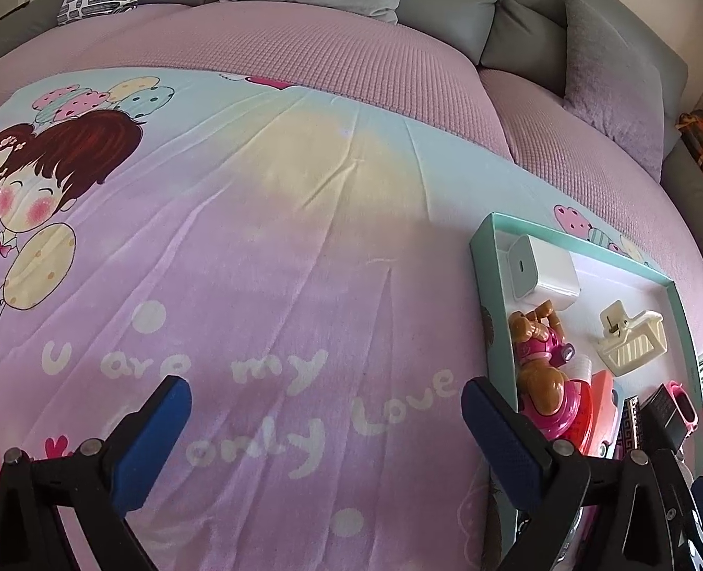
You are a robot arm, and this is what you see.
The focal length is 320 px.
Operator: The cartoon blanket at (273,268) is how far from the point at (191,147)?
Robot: I get 11.8 centimetres.
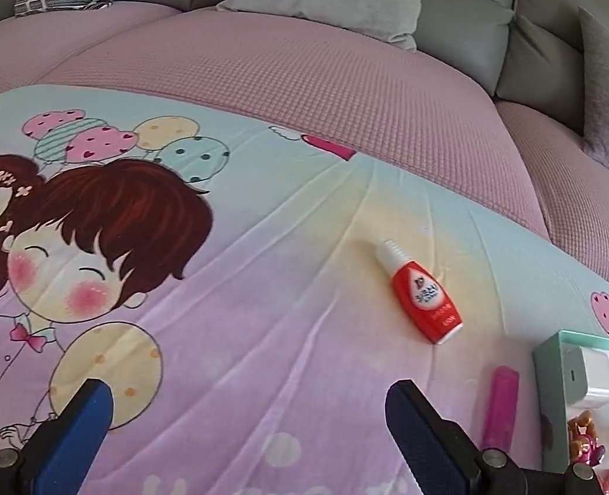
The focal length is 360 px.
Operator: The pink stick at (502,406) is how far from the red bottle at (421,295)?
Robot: I get 8.9 centimetres.
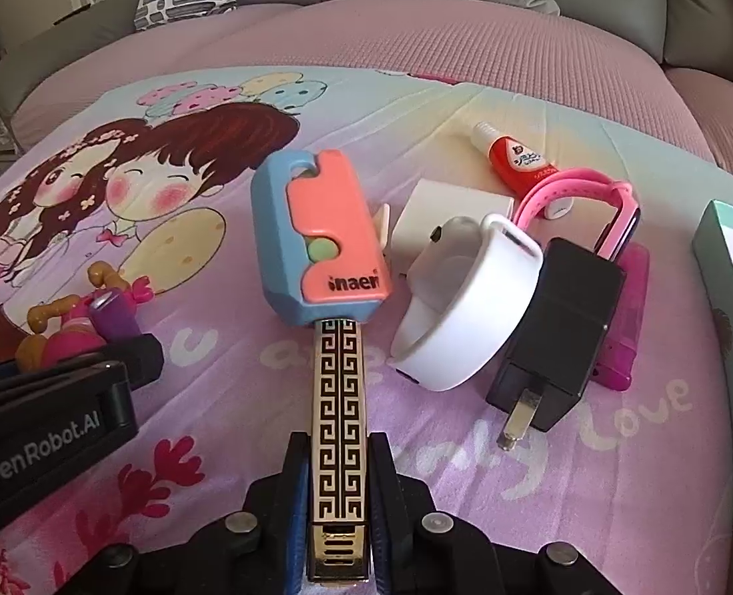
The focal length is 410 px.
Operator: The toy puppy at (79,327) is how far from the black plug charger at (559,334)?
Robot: I get 16.5 centimetres.
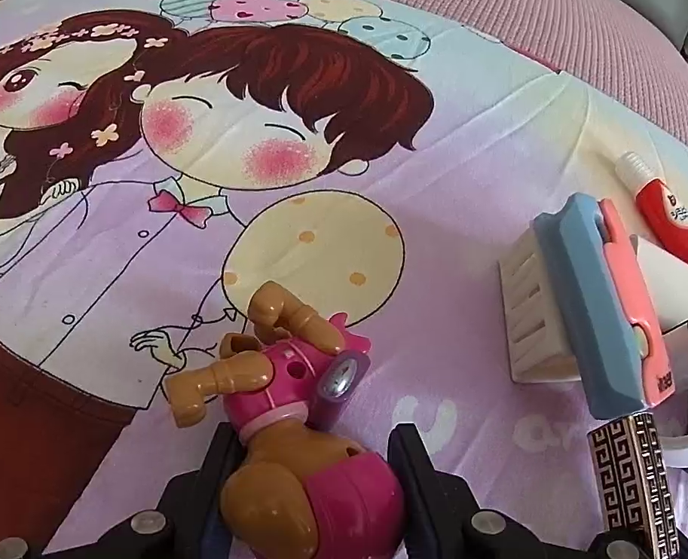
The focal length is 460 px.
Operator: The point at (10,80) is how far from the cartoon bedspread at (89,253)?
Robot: I get 14.7 centimetres.
